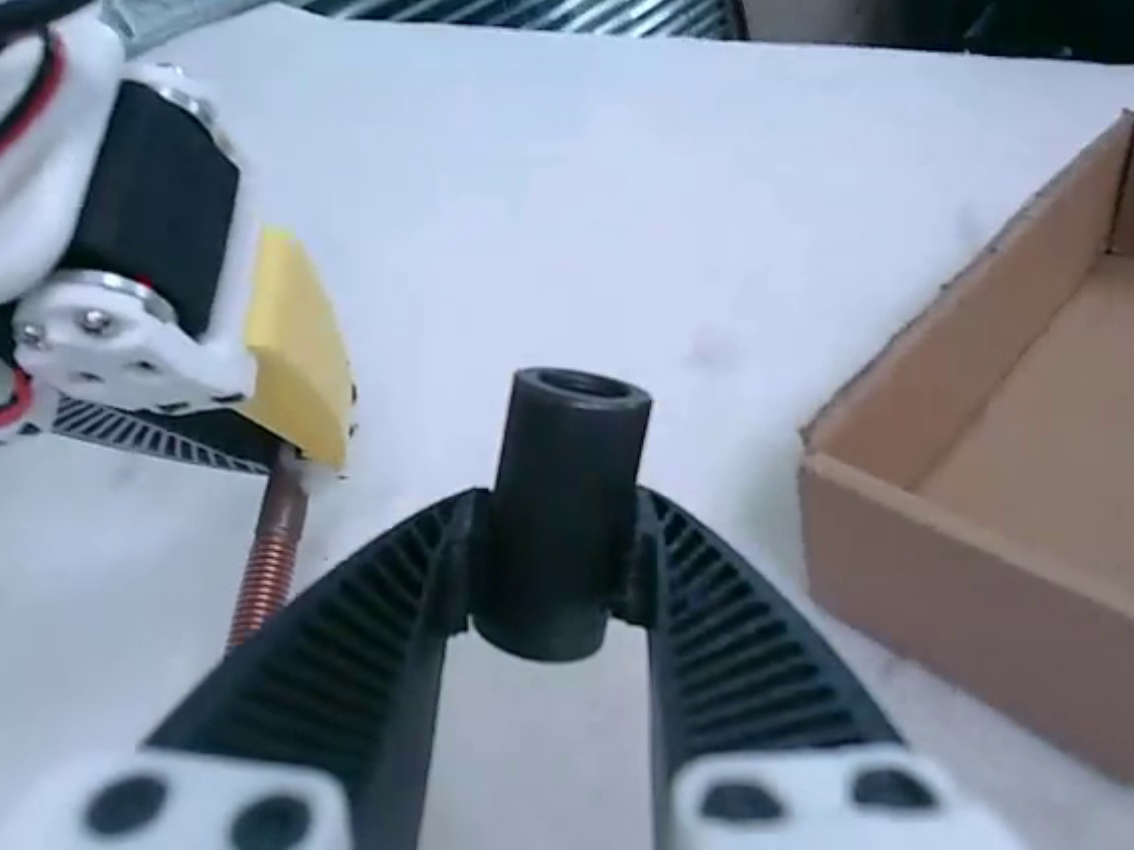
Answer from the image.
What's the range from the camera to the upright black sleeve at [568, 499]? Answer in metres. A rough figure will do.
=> Around 0.12m
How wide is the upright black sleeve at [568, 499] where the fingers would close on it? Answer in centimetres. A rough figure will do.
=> Around 2cm
